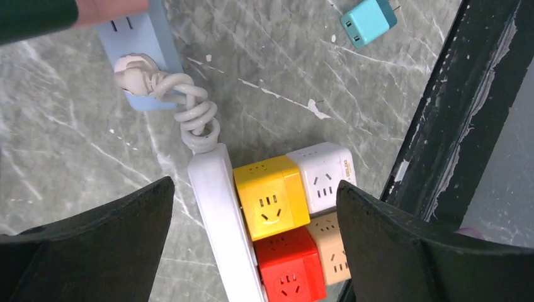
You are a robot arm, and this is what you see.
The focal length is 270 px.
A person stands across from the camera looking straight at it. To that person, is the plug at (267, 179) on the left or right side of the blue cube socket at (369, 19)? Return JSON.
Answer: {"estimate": "right"}
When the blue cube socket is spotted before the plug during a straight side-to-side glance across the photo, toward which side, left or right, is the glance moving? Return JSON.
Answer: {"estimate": "left"}
